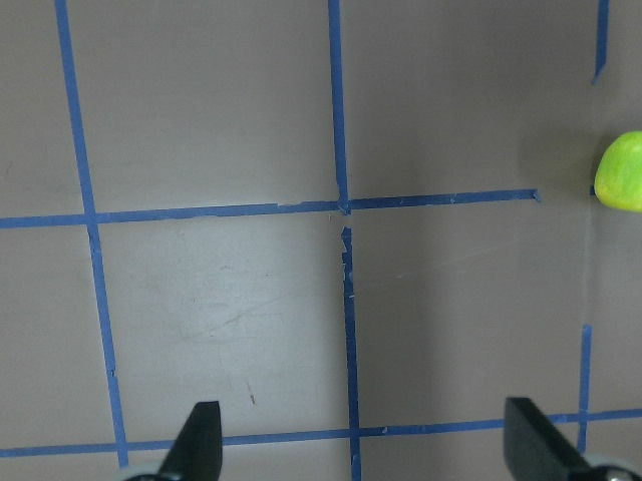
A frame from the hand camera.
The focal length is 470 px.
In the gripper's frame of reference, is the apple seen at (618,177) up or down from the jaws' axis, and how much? 8.5 cm up
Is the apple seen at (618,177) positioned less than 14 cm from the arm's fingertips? no
